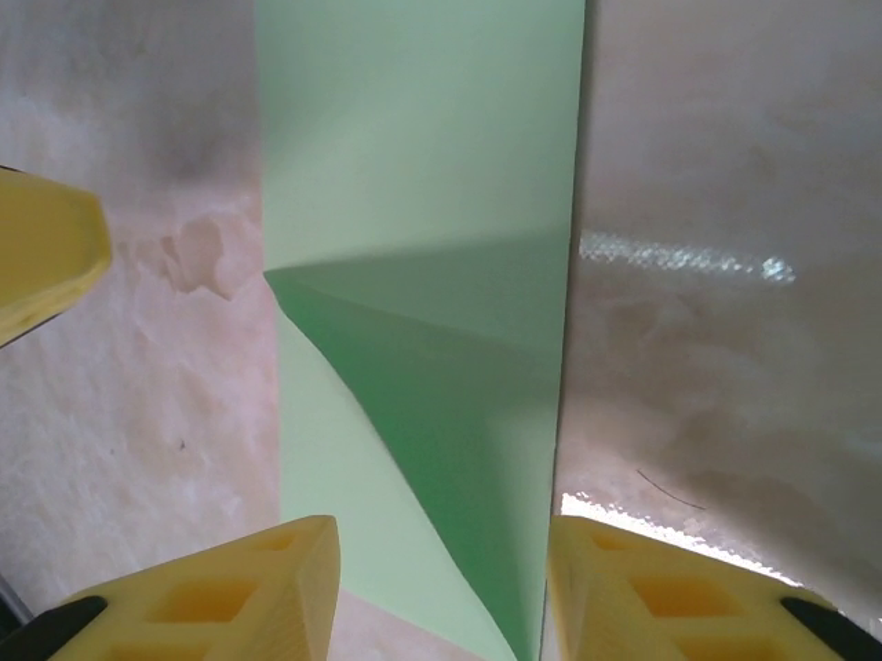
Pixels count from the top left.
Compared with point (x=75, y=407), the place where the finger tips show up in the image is lower.
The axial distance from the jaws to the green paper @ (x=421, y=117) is 6.7 cm.
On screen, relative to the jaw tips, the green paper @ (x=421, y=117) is higher.
